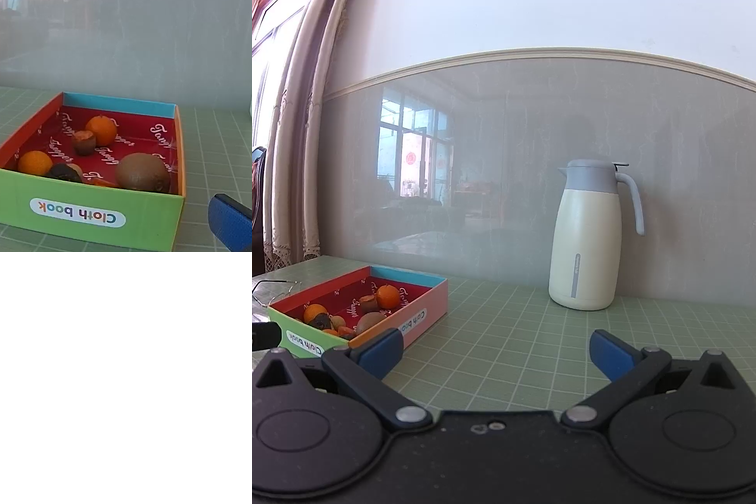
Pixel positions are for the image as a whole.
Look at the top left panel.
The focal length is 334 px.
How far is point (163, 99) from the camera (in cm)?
67.5
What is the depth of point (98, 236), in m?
0.258
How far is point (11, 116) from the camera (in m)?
0.530
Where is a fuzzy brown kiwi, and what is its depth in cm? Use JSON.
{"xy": [143, 172], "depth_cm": 30.3}
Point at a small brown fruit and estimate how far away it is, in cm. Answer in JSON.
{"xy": [84, 142], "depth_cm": 40.4}
